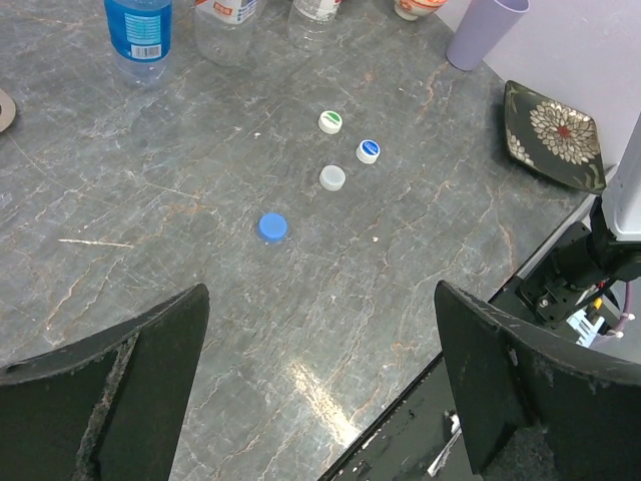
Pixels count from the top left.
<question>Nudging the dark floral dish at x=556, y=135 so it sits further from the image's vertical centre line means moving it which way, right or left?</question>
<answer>right</answer>
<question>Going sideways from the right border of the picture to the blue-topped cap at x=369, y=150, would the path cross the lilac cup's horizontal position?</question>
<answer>yes</answer>
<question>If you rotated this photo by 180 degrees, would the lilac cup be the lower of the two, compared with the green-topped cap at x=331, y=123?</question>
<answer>yes</answer>
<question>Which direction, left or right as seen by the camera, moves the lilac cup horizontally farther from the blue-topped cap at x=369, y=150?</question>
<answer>right</answer>
